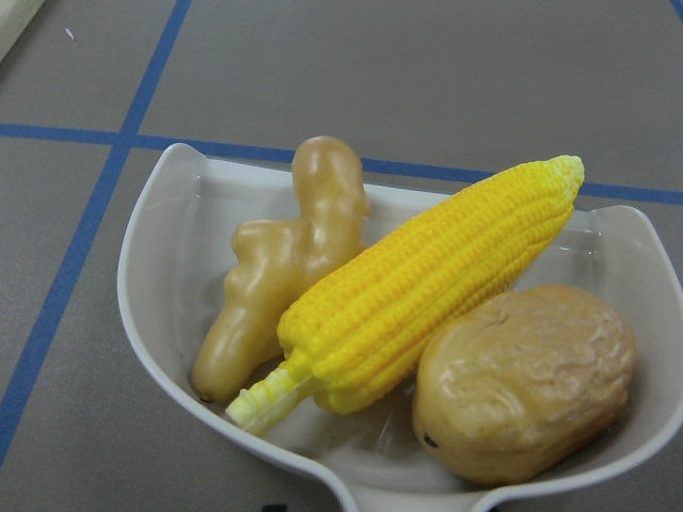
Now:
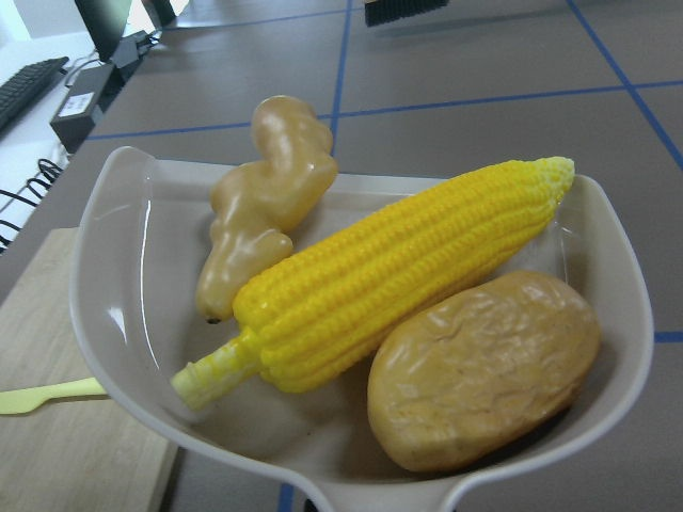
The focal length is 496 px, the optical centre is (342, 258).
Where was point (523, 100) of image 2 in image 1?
out of view
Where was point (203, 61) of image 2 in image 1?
out of view
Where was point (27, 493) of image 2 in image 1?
out of view
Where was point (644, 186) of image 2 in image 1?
[629, 17]
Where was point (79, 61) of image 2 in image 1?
out of view
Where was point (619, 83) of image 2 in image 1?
out of view
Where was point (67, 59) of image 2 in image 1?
out of view
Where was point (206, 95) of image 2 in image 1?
out of view
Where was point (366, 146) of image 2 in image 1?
out of view
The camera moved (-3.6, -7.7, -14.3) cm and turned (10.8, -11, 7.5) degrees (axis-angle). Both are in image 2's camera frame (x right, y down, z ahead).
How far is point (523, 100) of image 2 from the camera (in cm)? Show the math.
In image 1: out of view, so can't triangulate
Depth ≈ 67.0 cm
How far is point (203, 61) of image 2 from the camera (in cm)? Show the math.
In image 1: out of view, so can't triangulate
Depth ≈ 92.8 cm
